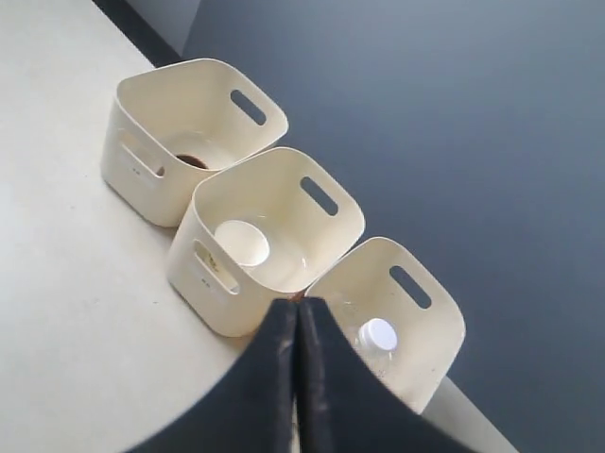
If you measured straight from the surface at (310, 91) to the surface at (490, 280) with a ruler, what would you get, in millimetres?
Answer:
567 millimetres or so.
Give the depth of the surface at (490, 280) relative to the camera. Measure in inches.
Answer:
About 38.0 inches from the camera.
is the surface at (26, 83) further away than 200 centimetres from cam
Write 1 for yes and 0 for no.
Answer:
0
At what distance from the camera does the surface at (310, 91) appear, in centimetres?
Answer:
About 107.1 centimetres.
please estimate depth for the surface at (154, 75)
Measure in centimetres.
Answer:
Looks like 64.2 centimetres.
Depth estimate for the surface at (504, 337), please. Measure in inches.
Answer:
It's about 39.0 inches away.
